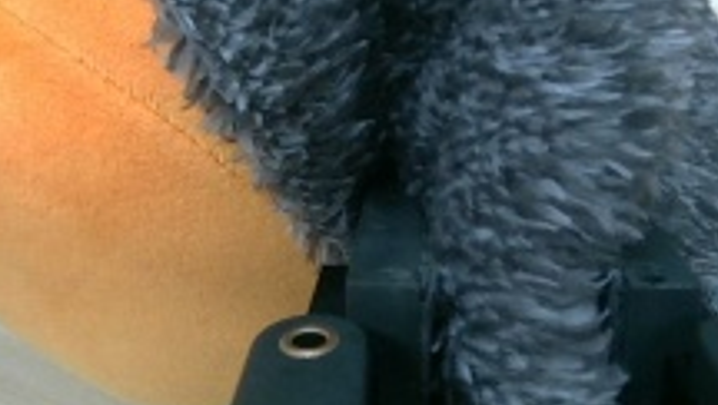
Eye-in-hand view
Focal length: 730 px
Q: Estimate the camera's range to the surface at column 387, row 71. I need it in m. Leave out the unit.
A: 0.084
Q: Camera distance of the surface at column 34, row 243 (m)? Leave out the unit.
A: 0.099
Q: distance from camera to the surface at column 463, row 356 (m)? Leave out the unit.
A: 0.076
